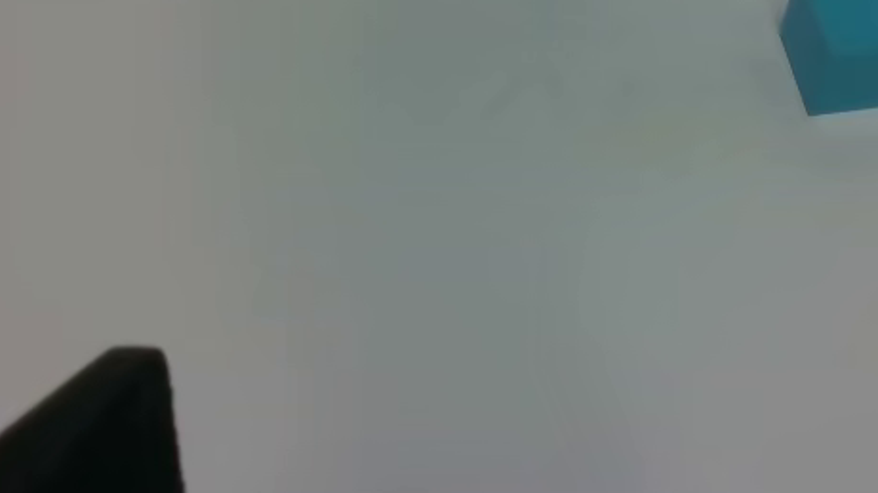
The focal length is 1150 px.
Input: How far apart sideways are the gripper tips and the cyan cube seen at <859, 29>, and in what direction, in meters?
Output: From here, 0.109 meters right.
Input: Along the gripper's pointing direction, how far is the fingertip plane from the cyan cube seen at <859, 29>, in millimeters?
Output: Looks like 266 millimeters.
